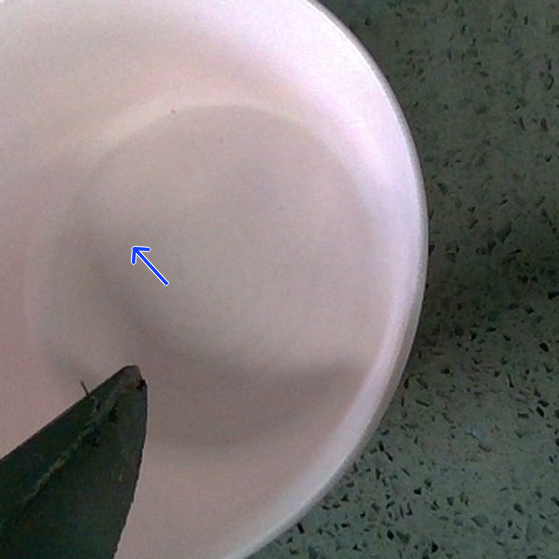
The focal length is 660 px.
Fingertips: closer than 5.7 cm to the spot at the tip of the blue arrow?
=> no
